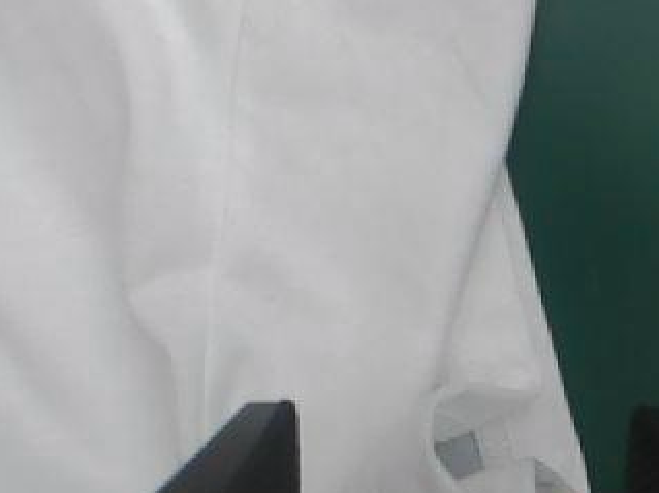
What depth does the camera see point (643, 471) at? Roughly 0.107 m.
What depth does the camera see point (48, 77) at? Roughly 0.234 m.
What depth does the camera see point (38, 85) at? Roughly 0.234 m.
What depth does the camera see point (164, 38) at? Roughly 0.230 m.
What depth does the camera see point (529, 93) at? Roughly 0.221 m.
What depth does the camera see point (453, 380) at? Roughly 0.229 m.
